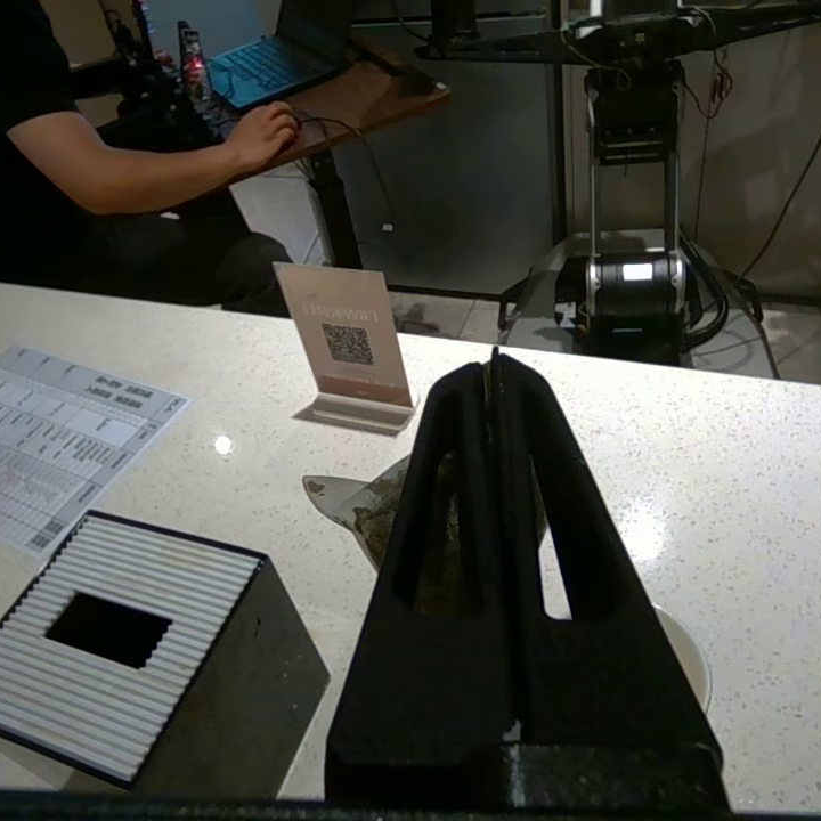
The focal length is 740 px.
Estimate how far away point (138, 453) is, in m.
0.716
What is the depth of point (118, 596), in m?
0.414
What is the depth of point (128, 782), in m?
0.335
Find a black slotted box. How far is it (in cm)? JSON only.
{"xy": [116, 640], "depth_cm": 39.4}
